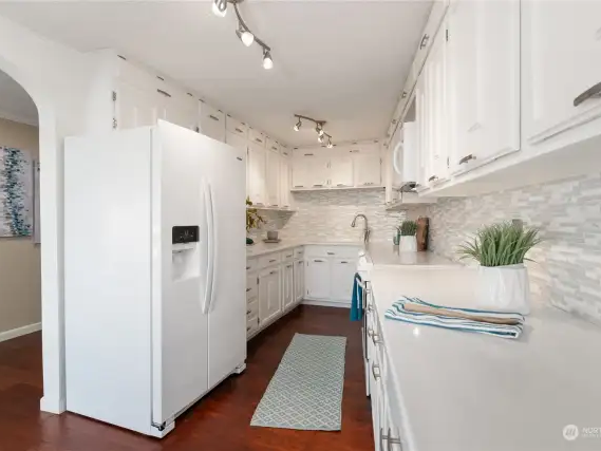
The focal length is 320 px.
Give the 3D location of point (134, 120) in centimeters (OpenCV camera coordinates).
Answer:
(-120, -75, 232)

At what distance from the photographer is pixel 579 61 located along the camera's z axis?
558 mm

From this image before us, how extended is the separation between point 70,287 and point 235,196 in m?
1.21

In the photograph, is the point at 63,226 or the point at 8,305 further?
the point at 8,305

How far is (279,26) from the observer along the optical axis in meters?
1.90

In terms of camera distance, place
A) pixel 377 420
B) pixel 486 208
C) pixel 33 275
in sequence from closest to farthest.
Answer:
1. pixel 377 420
2. pixel 486 208
3. pixel 33 275

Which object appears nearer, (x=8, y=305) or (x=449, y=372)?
(x=449, y=372)

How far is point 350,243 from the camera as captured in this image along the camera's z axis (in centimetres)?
456

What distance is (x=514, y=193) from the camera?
1.40m

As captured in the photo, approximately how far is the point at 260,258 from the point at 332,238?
1.92 m

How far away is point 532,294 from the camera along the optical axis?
4.14ft

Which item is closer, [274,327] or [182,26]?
[182,26]

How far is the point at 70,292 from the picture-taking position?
2007mm

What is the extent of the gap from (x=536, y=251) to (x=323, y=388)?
1.70 meters

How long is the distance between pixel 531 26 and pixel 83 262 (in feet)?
7.66

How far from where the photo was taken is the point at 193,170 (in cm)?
202

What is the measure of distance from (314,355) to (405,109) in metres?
2.28

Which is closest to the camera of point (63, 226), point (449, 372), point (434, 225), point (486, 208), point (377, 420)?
point (449, 372)

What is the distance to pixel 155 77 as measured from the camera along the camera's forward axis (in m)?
2.49

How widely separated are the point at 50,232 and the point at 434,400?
235cm

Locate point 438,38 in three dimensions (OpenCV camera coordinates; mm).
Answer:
(654, -882, 1503)

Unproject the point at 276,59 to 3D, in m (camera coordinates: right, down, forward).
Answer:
(-0.17, -1.18, 2.29)

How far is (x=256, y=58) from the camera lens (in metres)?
2.28
